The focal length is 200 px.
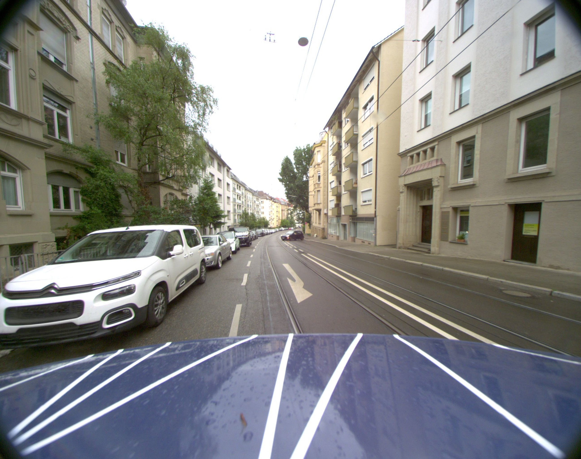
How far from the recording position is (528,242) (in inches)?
298

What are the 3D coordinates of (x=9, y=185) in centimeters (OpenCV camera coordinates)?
(-952, -155, 689)

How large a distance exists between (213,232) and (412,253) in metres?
29.4

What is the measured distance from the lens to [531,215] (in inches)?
294

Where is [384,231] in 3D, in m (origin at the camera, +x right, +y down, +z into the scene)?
(7.75, 0.00, 17.08)

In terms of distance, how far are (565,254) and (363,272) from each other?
6.06m

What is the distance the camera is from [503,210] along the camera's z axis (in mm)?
7996

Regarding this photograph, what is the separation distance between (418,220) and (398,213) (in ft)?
4.24

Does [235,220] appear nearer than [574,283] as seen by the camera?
No

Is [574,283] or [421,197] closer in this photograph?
[574,283]

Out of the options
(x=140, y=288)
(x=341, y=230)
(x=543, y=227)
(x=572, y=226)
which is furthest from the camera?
(x=341, y=230)

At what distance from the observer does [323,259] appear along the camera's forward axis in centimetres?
1118

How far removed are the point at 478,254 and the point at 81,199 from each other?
19.4 meters

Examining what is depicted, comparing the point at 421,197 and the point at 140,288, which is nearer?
the point at 140,288

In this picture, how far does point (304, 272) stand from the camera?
25.6 ft

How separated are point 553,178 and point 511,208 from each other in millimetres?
1465

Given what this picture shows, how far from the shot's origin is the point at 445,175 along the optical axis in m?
10.4

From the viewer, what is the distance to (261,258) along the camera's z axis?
11.8 m

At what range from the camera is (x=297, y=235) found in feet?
97.8

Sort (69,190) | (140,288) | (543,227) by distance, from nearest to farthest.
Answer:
(140,288) → (543,227) → (69,190)

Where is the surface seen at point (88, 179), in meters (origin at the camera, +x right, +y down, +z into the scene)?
(-10.81, -2.79, 10.84)

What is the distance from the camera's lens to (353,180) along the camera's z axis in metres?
22.6

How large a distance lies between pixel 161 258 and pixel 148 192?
11516 millimetres
